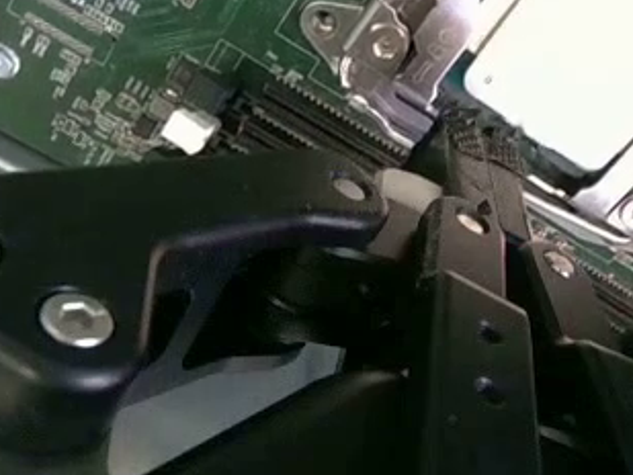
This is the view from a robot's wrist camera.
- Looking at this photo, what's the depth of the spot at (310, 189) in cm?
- Roughly 10.6 centimeters from the viewpoint.
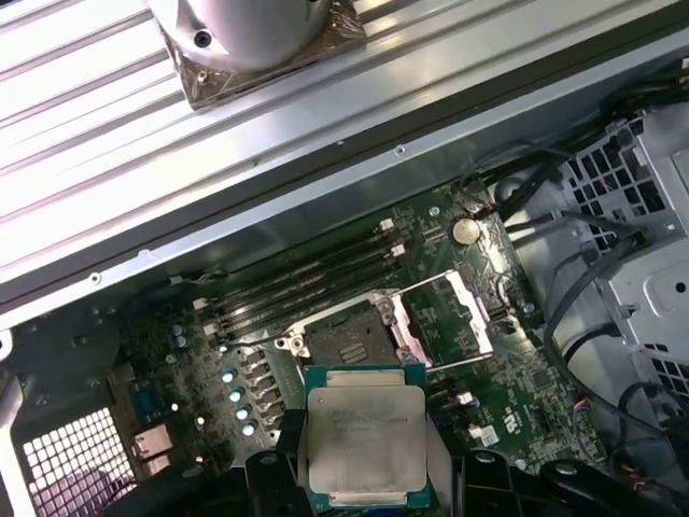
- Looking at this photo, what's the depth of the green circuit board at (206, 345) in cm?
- Roughly 32.2 centimeters from the viewpoint.
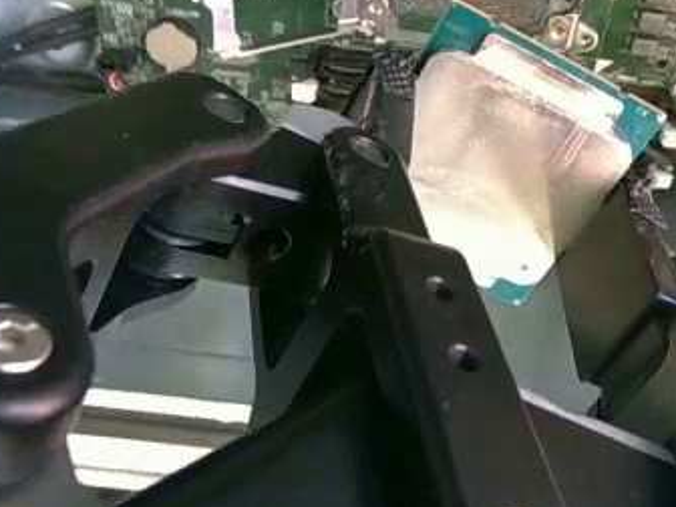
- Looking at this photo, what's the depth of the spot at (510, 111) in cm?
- Roughly 13.7 centimeters from the viewpoint.
